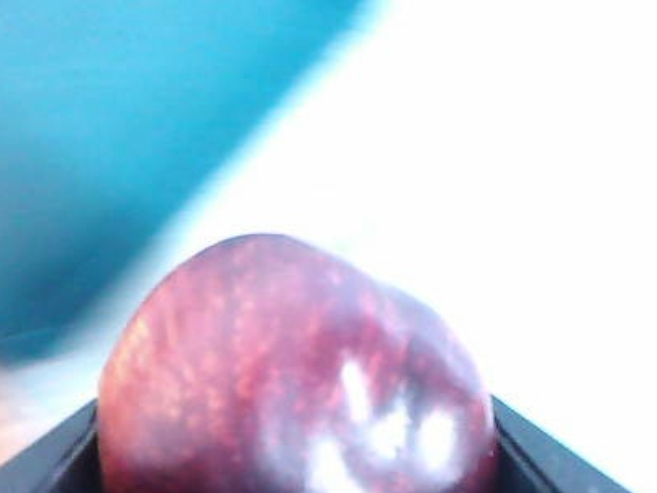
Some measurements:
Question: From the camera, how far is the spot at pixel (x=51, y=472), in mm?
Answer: 95

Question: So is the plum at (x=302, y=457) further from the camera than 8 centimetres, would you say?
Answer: Yes

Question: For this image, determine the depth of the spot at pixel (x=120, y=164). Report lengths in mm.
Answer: 335

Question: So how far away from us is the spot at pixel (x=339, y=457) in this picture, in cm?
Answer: 10

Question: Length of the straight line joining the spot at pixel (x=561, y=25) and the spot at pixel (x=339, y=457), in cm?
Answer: 38

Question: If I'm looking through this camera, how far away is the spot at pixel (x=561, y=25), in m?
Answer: 0.42

